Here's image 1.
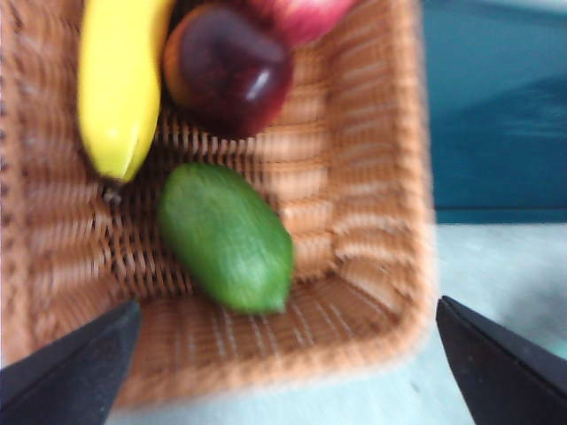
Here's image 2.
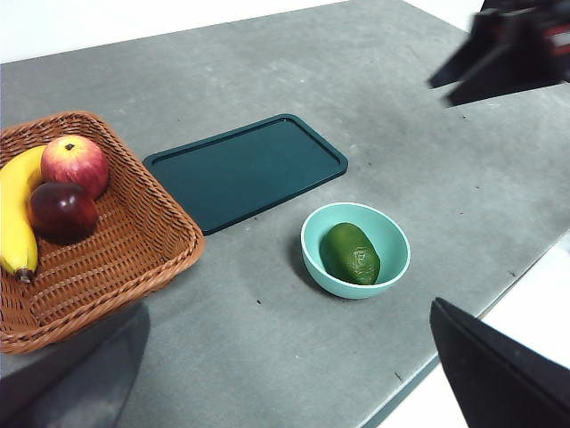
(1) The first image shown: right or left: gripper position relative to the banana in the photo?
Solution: Right
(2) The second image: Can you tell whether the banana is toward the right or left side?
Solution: Left
